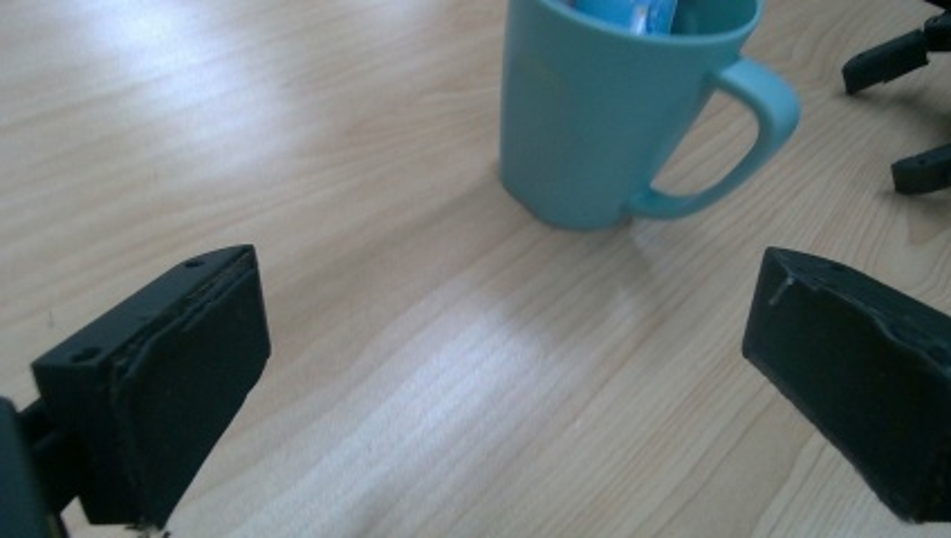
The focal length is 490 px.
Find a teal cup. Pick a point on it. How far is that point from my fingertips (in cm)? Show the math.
Where the fingertips would meet: pixel (519, 277), depth: about 11.2 cm
Teal cup: pixel (608, 88), depth: about 16.2 cm
Forward = object depth - fingertip depth = 16.2 - 11.2 = 5.0 cm
Right of the fingertips: about 3.5 cm
Down from the fingertips: about -6.3 cm
Total distance = sqrt(forward^2 + right^2 + down^2) = sqrt(5.0^2 + 3.5^2 + (-6.3)^2) = 8.8 cm
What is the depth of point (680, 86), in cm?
16.0
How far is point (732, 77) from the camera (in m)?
0.154
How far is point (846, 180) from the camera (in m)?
0.269
